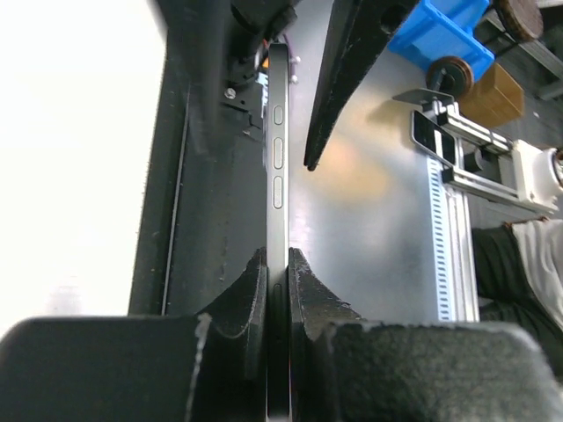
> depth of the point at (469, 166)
~73.6 cm
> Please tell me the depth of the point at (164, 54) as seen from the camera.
~42.4 cm
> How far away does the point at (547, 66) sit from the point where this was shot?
~310.7 cm
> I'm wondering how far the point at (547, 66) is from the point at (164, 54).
~388.0 cm
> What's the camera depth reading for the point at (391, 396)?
~3.0 cm
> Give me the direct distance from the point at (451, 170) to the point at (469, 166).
~9.7 cm
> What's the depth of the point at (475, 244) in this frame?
~86.8 cm
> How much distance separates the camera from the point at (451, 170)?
~67.2 cm
